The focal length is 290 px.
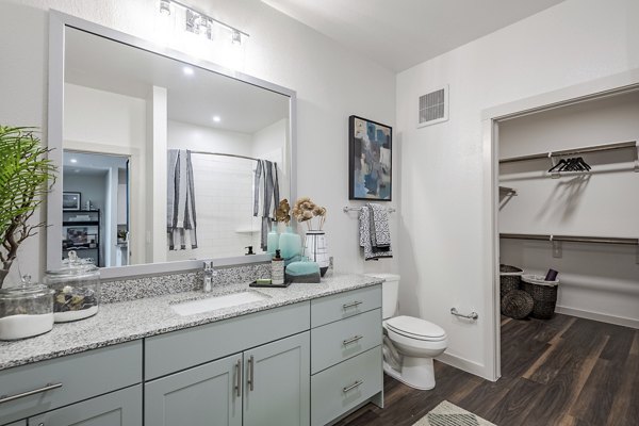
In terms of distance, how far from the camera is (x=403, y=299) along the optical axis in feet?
9.58

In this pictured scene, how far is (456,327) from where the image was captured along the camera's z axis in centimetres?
251

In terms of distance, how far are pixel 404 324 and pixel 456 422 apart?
0.66 m

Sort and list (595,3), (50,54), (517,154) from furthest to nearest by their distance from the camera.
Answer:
(517,154) → (595,3) → (50,54)

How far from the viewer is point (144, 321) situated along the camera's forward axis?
114cm

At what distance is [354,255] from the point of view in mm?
2543

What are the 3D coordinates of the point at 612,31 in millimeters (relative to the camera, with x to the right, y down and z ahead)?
(1812, -1122, 1811)

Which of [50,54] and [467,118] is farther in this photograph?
[467,118]

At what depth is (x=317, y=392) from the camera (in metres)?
1.58

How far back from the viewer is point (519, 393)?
2.08 m

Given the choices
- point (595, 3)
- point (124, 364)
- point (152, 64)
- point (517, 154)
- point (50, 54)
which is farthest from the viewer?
point (517, 154)

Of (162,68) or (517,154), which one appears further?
(517,154)

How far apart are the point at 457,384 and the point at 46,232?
2.70 meters

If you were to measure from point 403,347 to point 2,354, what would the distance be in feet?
6.92

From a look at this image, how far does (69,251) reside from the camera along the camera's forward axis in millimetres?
1312

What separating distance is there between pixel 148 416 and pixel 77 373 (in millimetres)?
301

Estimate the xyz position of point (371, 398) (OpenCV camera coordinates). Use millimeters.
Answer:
(348, 1251, 1974)

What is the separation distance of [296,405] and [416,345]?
1019 mm

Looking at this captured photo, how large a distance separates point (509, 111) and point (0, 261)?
9.84 feet

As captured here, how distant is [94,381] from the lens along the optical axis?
3.12 feet

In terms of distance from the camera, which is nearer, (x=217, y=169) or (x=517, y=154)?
(x=217, y=169)

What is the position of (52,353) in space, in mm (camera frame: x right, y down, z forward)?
(-796, 418, 875)

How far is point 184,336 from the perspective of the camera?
44.7 inches
